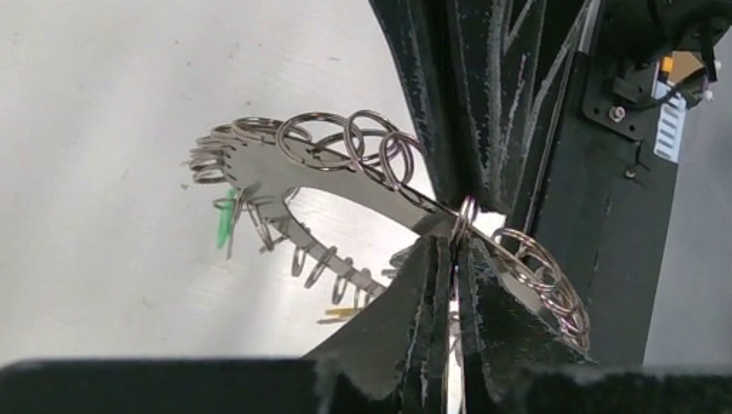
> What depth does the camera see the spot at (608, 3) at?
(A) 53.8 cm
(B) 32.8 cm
A
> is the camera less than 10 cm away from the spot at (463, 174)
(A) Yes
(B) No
B
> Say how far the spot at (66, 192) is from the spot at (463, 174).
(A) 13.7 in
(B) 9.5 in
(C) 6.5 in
A
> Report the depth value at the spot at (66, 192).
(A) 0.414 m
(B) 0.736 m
A
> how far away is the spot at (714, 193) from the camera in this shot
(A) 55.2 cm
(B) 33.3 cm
A
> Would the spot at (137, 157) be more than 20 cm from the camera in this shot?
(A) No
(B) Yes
B
